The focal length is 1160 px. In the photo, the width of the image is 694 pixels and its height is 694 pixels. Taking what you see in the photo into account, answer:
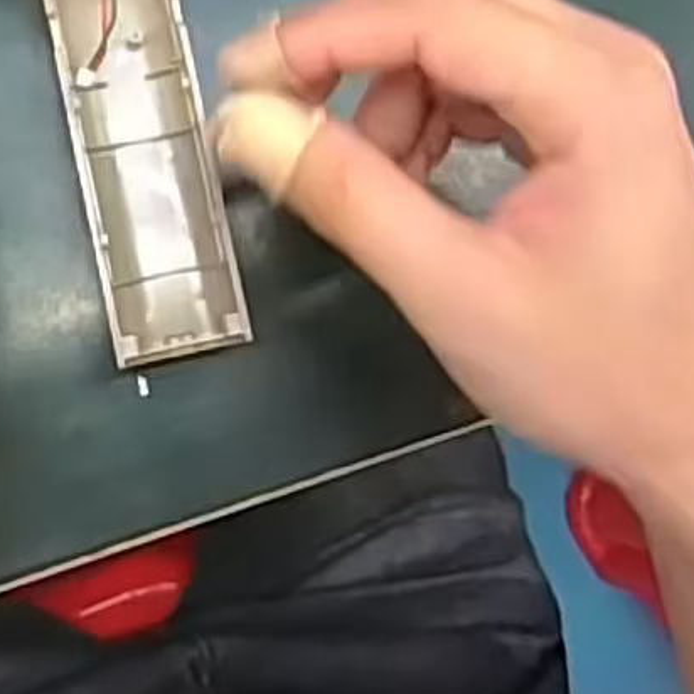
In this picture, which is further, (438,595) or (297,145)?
(438,595)

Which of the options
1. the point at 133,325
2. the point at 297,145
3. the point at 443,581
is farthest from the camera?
the point at 443,581

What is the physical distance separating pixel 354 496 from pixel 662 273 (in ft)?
1.041

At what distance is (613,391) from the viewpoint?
23.3 cm

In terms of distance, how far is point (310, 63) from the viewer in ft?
0.722

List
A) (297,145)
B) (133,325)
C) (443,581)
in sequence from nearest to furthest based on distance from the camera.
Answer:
(297,145)
(133,325)
(443,581)

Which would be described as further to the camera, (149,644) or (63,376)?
(149,644)

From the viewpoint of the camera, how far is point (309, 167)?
223mm

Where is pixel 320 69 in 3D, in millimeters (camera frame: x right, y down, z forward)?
(-5, -53, 221)

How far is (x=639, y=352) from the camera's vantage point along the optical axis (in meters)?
0.230

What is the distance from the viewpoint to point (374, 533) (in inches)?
21.05

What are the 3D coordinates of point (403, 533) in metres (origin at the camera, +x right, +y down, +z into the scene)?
(0.024, 0.083, 0.540)

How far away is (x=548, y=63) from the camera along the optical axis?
0.699 feet

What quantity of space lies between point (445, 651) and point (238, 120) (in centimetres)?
35.0

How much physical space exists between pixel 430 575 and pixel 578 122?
14.19 inches

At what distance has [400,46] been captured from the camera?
0.215 metres

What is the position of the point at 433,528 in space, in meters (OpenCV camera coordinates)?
(0.038, 0.081, 0.545)

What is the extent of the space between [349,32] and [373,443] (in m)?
0.139

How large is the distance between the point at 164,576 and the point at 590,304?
42.7 centimetres

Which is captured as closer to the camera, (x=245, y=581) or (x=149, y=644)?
(x=149, y=644)

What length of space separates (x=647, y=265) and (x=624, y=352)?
18 mm

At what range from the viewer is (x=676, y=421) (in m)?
0.239

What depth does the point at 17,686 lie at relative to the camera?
48.3 cm
